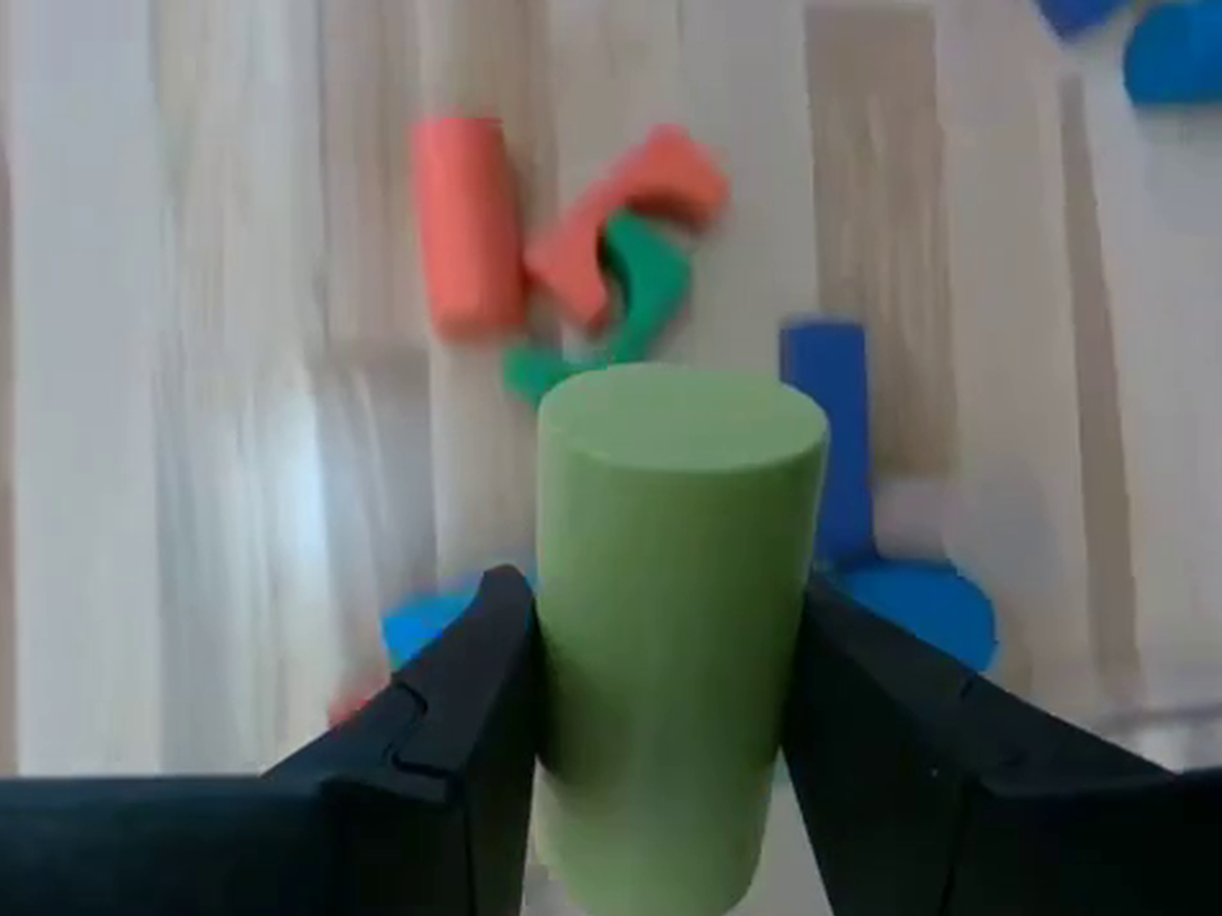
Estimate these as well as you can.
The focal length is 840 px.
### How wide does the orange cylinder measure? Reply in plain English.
About 0.03 meters.

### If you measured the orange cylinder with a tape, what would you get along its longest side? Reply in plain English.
I'd guess 0.06 meters.

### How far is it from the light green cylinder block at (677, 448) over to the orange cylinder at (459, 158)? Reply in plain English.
0.20 meters

